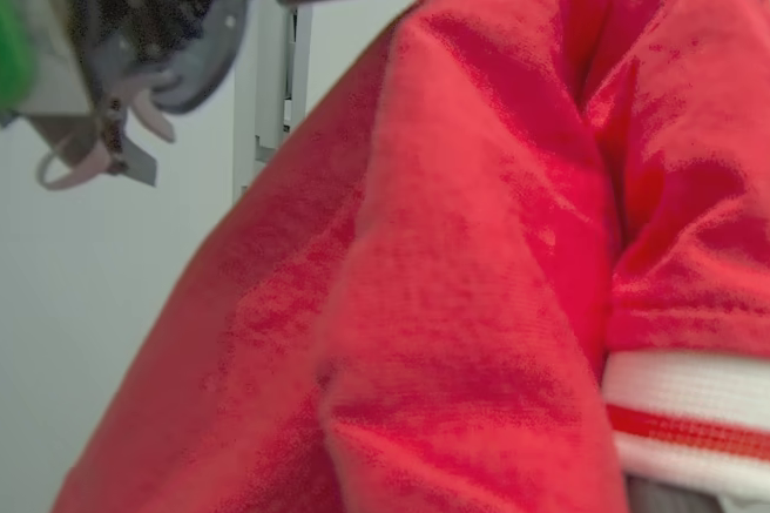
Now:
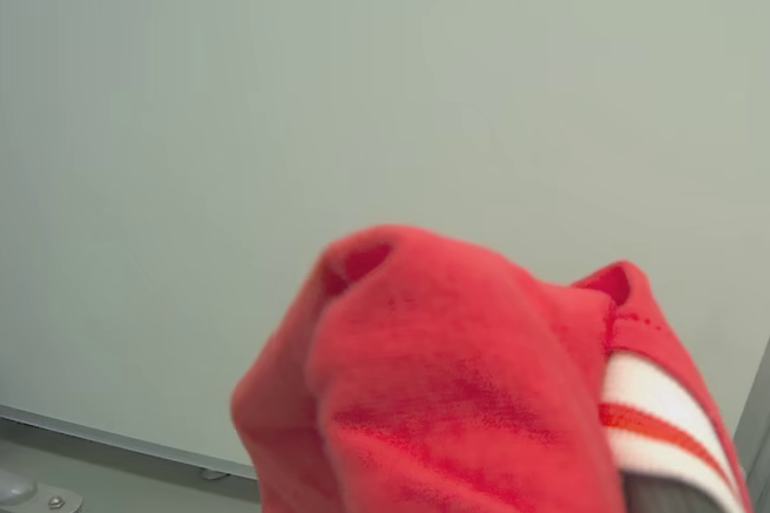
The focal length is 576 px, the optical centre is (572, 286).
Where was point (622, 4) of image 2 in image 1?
out of view
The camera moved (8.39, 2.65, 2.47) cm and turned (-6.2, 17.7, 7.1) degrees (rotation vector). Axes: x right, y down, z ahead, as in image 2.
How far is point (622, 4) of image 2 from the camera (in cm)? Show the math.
Same point in image 1: out of view, so can't triangulate
Depth ~ 52.8 cm
